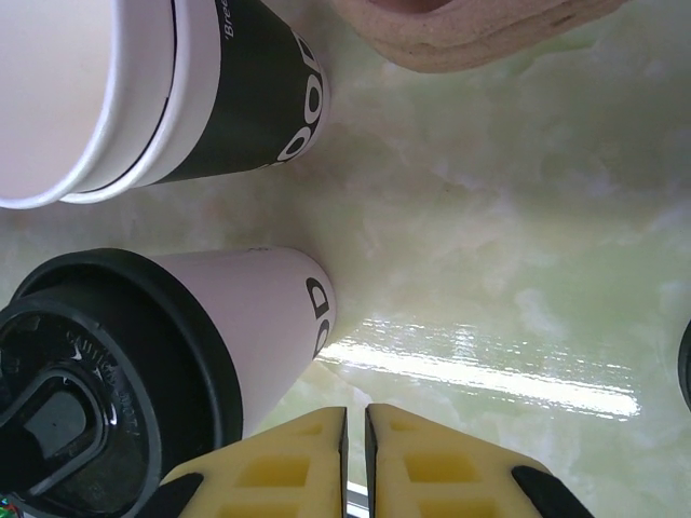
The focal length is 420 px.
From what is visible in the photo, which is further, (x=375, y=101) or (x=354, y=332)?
(x=354, y=332)

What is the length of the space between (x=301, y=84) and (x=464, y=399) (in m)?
0.158

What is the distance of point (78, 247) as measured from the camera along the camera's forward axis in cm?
28.8

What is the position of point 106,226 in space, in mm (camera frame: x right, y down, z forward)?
(-159, -22, 274)

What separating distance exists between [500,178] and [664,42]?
0.231ft

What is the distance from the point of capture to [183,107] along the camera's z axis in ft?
0.343

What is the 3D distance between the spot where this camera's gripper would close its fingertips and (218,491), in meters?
0.040

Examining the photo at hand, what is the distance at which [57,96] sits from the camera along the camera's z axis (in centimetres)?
14.3

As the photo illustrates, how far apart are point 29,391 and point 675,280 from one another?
0.218m

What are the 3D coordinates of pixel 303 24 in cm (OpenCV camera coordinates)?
(-2.1, -11.2, 19.8)

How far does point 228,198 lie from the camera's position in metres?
0.232

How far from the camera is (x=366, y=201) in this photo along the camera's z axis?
0.201 meters

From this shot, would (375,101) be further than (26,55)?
Yes

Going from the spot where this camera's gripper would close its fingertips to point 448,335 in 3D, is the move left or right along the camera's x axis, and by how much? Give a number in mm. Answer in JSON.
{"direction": "right", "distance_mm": 45}

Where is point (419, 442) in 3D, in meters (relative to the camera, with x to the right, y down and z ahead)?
(0.012, 0.031, 0.071)

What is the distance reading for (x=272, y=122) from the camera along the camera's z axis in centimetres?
15.3

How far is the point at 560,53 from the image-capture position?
160 millimetres

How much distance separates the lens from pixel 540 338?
181 mm

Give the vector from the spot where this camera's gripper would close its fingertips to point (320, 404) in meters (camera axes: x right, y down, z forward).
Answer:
(-0.017, 0.043, 0.139)

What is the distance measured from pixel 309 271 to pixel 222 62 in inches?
4.03

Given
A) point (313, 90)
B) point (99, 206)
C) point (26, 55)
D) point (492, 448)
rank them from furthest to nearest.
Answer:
point (99, 206) > point (313, 90) > point (26, 55) > point (492, 448)

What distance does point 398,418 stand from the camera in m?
0.082

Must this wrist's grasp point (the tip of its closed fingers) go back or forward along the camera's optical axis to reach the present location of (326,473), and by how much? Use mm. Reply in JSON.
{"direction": "back", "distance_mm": 29}

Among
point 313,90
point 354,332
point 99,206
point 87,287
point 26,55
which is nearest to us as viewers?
point 87,287

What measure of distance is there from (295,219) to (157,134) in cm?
11.6

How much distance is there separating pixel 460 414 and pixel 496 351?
0.122 feet
